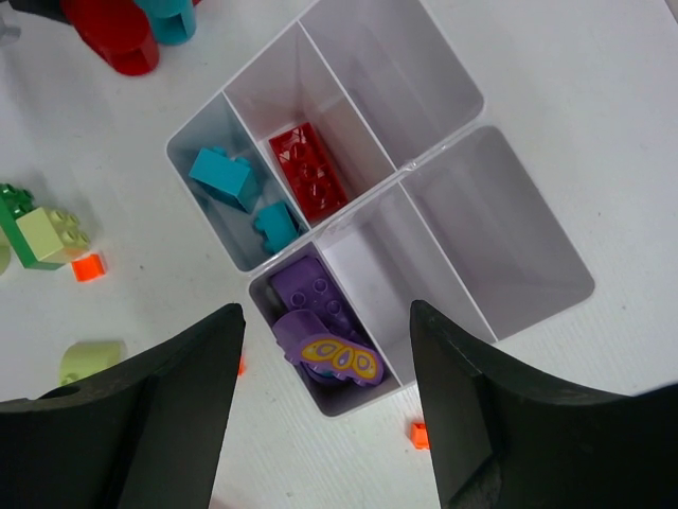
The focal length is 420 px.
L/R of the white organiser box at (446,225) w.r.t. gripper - right
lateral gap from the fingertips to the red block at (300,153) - 1 in left
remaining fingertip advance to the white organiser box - 5 in
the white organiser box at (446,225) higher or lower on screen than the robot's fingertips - higher
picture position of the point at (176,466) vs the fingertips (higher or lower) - lower
